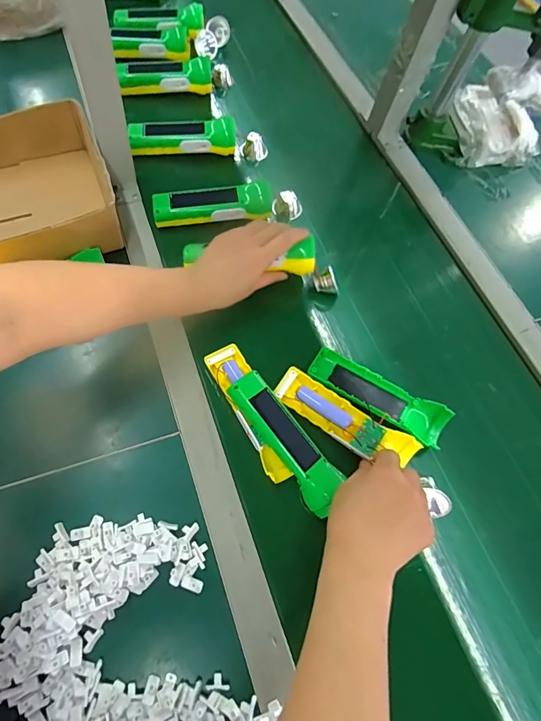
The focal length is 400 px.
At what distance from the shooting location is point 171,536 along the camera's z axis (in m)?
0.38

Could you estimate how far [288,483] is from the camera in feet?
1.42

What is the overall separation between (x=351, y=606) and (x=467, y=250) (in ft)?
1.59

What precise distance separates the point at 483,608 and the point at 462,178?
587mm

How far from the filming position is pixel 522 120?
0.67m

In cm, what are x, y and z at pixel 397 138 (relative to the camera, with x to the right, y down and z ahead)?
(19.6, -35.6, 67.1)

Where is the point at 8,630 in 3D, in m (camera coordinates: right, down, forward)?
(-0.232, 0.238, 0.329)

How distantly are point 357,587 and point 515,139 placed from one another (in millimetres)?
684

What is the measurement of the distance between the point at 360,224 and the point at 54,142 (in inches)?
23.60

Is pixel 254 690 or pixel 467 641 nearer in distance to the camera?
pixel 254 690

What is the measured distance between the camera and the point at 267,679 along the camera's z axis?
356 millimetres

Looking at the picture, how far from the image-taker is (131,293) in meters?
0.38

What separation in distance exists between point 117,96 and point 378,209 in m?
0.53

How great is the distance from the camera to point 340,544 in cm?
33.5

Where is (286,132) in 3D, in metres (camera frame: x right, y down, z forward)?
(0.026, -0.487, 0.865)

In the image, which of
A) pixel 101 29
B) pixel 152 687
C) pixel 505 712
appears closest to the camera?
pixel 152 687

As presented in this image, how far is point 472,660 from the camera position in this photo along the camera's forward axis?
399 millimetres

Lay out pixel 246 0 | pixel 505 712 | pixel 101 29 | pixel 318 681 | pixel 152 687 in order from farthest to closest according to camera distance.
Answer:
pixel 246 0, pixel 101 29, pixel 505 712, pixel 152 687, pixel 318 681

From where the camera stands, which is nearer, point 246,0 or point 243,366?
point 243,366

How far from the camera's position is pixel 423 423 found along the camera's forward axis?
48.4 centimetres

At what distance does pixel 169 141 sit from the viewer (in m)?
0.58

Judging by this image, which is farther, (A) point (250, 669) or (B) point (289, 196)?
(B) point (289, 196)
